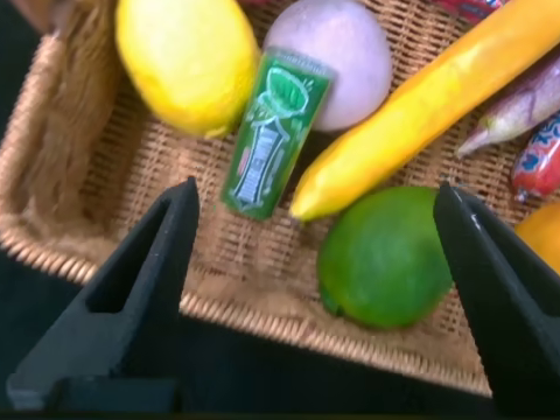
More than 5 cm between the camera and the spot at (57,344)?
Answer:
Yes
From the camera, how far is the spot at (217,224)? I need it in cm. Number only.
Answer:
21.7
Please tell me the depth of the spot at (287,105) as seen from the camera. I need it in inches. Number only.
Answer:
6.7
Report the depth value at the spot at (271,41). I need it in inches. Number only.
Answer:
7.1
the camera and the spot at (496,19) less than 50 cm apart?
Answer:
Yes
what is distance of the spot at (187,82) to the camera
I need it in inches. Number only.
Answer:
6.4
